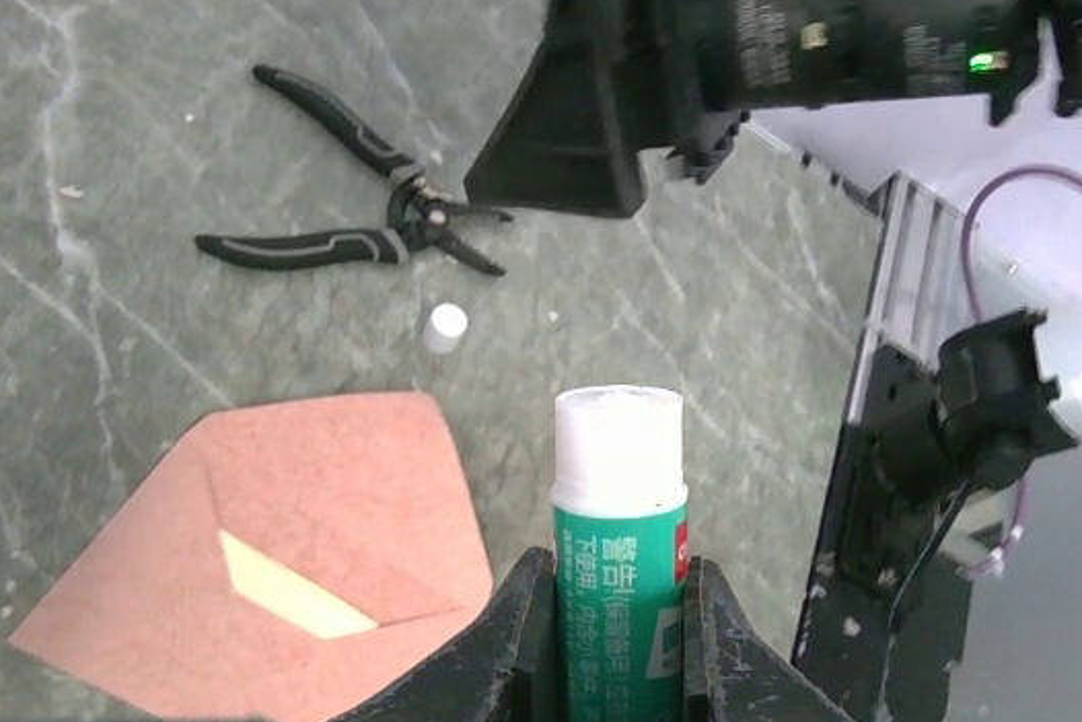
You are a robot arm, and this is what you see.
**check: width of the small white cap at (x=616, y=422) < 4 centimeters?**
yes

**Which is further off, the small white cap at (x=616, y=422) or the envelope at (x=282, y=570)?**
the envelope

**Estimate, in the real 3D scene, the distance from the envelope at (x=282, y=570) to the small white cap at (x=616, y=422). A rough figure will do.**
35 centimeters

